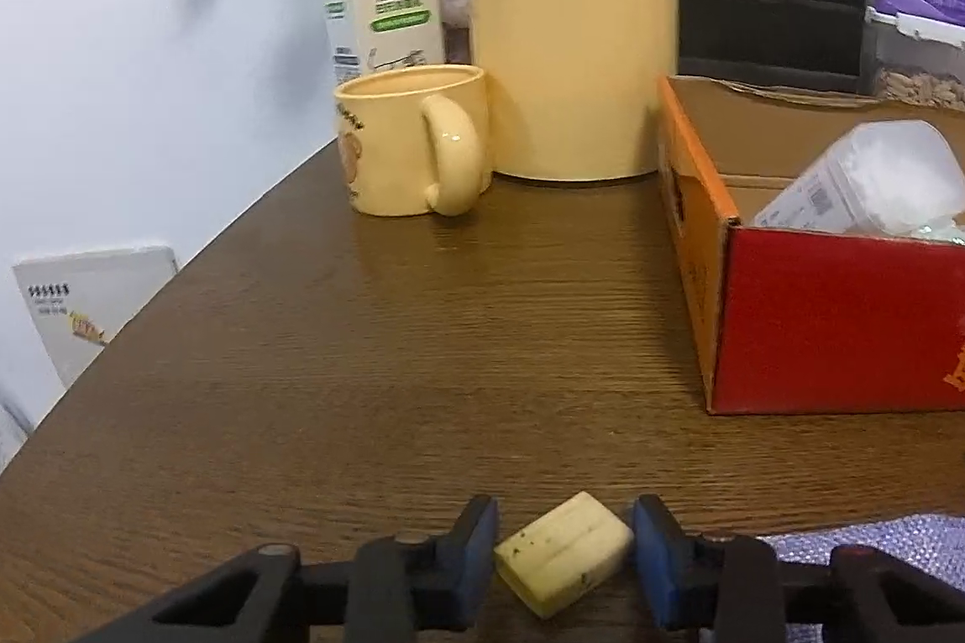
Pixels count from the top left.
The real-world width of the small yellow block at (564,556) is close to two centimetres.
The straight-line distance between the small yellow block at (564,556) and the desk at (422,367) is twelve centimetres.
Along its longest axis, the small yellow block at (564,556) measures three centimetres.
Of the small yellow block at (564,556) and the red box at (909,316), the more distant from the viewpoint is the red box.
